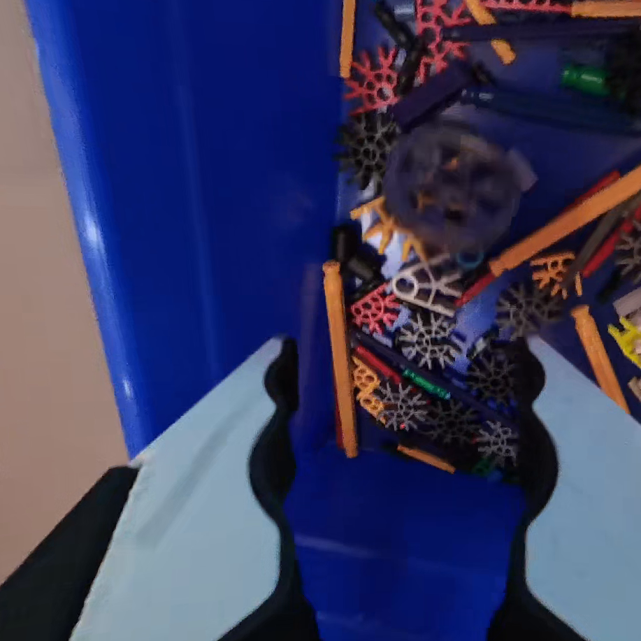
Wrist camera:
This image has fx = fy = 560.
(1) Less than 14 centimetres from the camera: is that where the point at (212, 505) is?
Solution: yep
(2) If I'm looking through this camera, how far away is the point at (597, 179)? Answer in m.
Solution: 0.160 metres
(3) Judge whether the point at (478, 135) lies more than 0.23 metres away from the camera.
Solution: nope
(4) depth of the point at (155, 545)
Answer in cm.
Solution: 7.9 centimetres
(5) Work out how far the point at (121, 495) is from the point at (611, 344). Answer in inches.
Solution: 6.3 inches
